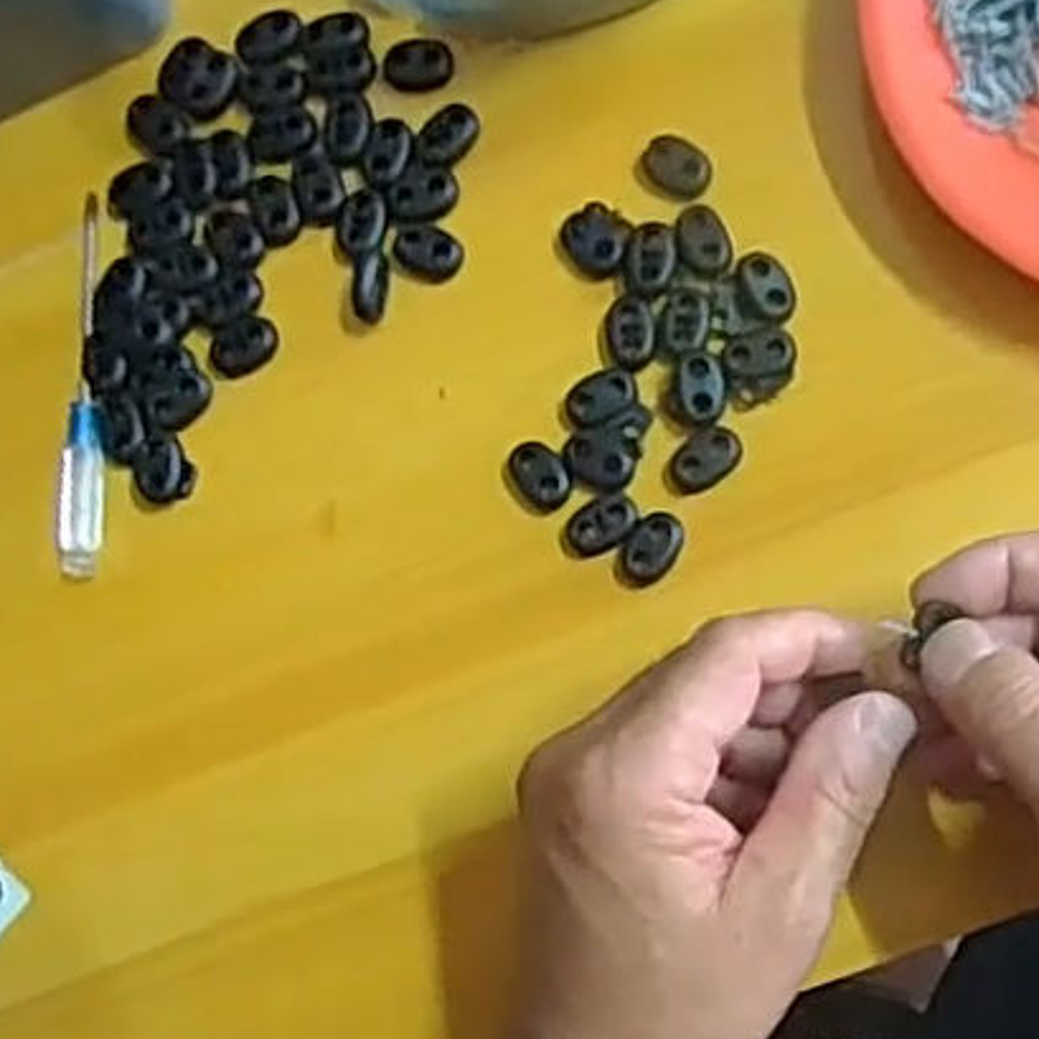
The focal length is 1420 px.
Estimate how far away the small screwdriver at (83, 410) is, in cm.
43.6
